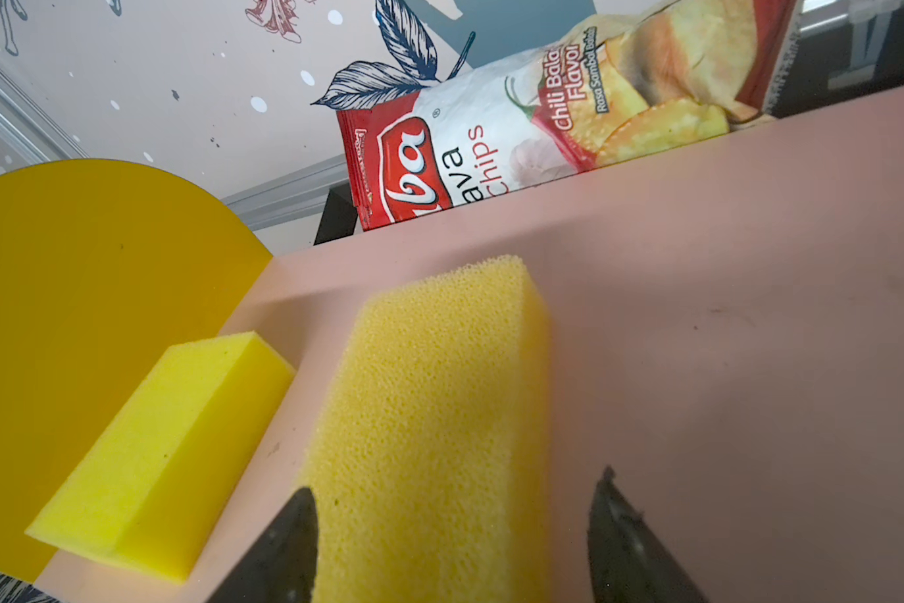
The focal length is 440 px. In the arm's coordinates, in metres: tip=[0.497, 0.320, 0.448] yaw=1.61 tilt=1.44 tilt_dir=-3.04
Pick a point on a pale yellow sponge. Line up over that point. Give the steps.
Pale yellow sponge: at (440, 397)
Spot straight below the gripper: (470, 529)
Error right in the image ≈ -0.007 m
Error up in the image ≈ 0.034 m
Image right, in the arm's axes = (cos(yaw), sin(yaw)) = (cos(1.61), sin(1.61)) = (-0.039, 0.999)
Image up, in the arm's axes = (-sin(yaw), cos(yaw)) = (-0.999, -0.039)
Move = error right · image right + error up · image up = -0.007 · (-0.039, 0.999) + 0.034 · (-0.999, -0.039) = (-0.034, -0.008) m
Goal = tip + move = (0.497, 0.320) + (-0.034, -0.008) = (0.463, 0.312) m
Length of the move = √((-0.034)² + (-0.008)²) = 0.035 m
Lined up before moving (within 0.02 m)? 0.035 ≥ 0.02, so no
